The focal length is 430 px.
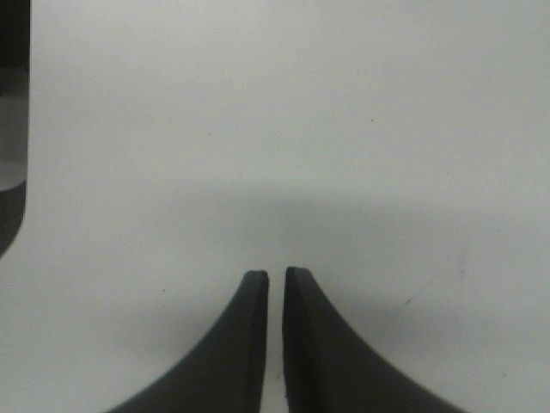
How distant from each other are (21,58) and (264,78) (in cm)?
11.0

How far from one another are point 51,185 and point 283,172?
11.2 centimetres

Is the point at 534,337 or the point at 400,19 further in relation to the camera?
the point at 534,337

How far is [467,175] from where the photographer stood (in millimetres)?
221

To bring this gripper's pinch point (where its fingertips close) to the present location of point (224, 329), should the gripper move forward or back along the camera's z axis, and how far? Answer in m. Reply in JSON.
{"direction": "back", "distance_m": 0.035}

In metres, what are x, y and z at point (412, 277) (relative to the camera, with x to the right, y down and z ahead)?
(0.074, 0.047, 0.231)

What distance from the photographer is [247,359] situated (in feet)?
0.244

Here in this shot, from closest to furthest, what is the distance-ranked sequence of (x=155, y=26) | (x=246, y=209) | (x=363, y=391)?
(x=363, y=391)
(x=155, y=26)
(x=246, y=209)

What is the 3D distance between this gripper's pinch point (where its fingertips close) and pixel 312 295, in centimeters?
2.4

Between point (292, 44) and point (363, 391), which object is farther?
point (292, 44)

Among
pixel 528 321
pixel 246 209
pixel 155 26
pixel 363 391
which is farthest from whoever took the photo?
pixel 528 321

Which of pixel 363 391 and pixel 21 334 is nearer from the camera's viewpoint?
pixel 363 391

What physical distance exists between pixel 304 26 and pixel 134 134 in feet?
0.313

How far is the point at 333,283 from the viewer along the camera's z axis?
22.9 cm

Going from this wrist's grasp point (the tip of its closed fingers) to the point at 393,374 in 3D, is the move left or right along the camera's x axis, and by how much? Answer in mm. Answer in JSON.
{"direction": "right", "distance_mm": 19}

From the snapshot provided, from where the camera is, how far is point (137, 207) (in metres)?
0.214

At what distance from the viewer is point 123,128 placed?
0.206m

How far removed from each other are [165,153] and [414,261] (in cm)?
14.1

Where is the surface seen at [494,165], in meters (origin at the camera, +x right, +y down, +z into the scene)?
(0.112, -0.012, 0.221)

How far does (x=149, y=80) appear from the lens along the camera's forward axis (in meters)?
0.202

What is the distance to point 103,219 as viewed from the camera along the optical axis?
0.702 feet

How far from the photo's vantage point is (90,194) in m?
0.211

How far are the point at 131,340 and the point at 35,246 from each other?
0.068 meters

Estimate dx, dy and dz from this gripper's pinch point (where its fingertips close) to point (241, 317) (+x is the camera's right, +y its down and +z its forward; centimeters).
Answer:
(-0.7, -0.5, -3.1)

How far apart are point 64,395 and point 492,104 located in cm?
26.8

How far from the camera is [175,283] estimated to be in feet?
0.732

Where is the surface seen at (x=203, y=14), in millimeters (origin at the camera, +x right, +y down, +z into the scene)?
(-33, -80, 198)
